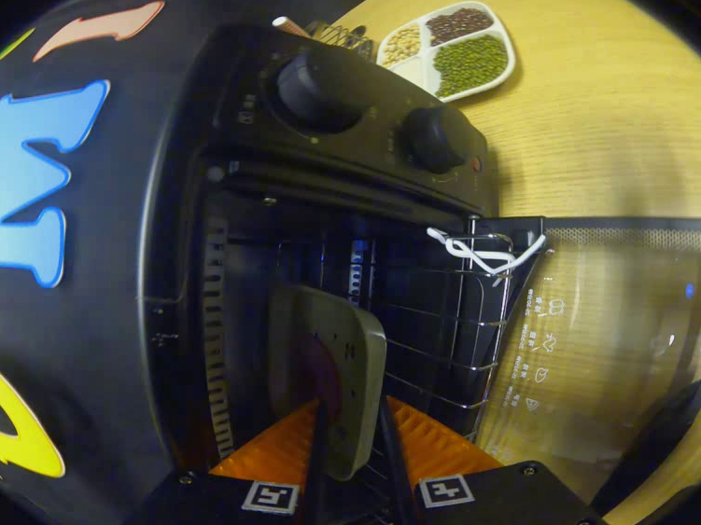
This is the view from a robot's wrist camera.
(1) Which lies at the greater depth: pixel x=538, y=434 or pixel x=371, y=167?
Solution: pixel x=538, y=434
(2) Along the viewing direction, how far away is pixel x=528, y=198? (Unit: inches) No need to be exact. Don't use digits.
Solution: six inches
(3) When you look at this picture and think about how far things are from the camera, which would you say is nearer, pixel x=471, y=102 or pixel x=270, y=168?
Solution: pixel x=270, y=168
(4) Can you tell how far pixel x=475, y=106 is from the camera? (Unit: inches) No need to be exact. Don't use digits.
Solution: seven inches
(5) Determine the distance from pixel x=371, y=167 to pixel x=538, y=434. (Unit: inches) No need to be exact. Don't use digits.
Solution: eight inches
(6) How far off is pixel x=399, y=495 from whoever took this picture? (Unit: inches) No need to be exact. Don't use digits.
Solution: two inches
